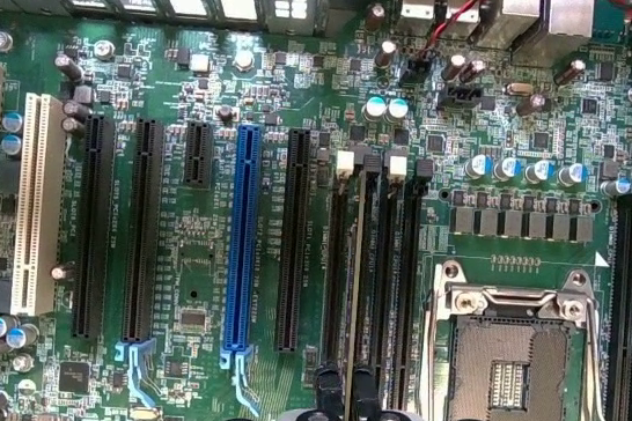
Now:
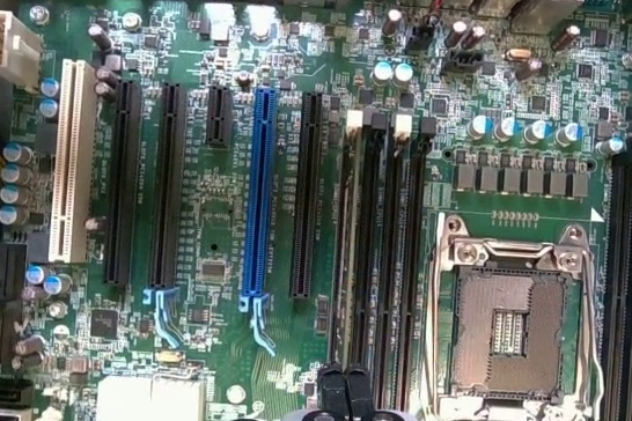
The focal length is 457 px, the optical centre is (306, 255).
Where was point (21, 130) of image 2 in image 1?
out of view
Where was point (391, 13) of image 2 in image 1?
[385, 45]
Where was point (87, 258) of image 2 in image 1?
[55, 307]
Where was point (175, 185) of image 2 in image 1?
[151, 228]
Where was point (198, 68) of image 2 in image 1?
[176, 101]
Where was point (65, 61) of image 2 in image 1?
[28, 95]
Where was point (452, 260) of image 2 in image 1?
[448, 309]
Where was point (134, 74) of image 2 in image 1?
[107, 107]
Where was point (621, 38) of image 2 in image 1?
[627, 72]
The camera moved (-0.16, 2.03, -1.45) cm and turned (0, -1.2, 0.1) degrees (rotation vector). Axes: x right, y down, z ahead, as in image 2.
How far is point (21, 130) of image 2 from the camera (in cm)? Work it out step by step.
In image 1: out of view, so can't triangulate
Estimated depth ≈ 20.4 cm
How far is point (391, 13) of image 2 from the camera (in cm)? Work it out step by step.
In image 1: (385, 45)
Lens distortion: small
With the camera's turn undone = (385, 45) rotated by (0, 1.2, -0.1) degrees = (395, 44)
Shift in y = 44 − 13 = 31 px
Pixels from centre = 44 − 255 = -211 px
Depth = (focal length × move down − pixels from centre × move ahead) ÷ shift = (457 × 2.03 − (-211) × (-1.45)) ÷ 31 = (927.71 − 305.95) ÷ 31 = 621.76 ÷ 31 = 20.1 cm
